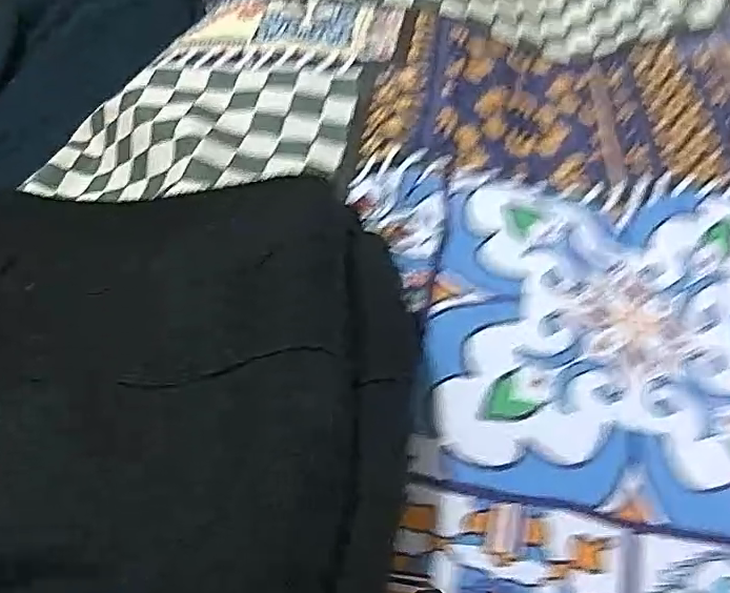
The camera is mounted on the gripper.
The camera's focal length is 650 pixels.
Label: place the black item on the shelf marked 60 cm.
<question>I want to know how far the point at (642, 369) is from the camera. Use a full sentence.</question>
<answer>Looking through the camera, the point at (642, 369) is about 6.8 inches away.</answer>
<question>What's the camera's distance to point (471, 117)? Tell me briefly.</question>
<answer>Point (471, 117) appears at a camera distance of 10.4 inches.</answer>
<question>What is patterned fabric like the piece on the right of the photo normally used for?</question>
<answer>It is normally used to make or cover things such as clothing, bedding or furniture.</answer>
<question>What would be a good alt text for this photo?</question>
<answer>A plain black item lies beside brightly coloured fabric with a mix of printed patterns.</answer>
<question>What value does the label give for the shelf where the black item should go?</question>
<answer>60 cm</answer>
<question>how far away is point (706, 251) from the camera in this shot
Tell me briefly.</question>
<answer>Along the camera's viewing axis, point (706, 251) is 7.8 inches out.</answer>
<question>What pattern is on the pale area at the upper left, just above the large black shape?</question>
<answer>A wavy checkerboard</answer>
